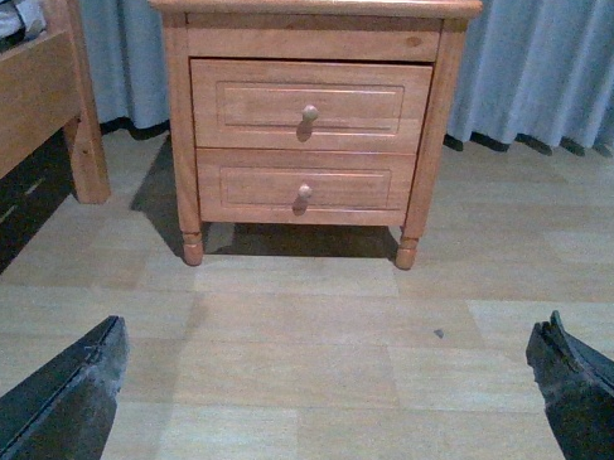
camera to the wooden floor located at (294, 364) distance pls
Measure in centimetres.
approximately 76.2 cm

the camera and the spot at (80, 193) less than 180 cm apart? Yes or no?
yes

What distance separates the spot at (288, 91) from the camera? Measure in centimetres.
approximately 78.3 cm

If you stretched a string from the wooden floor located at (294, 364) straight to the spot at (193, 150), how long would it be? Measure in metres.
approximately 0.379 m

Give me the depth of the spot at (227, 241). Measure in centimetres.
approximately 104.8 cm

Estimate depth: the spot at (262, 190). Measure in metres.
approximately 0.859 m

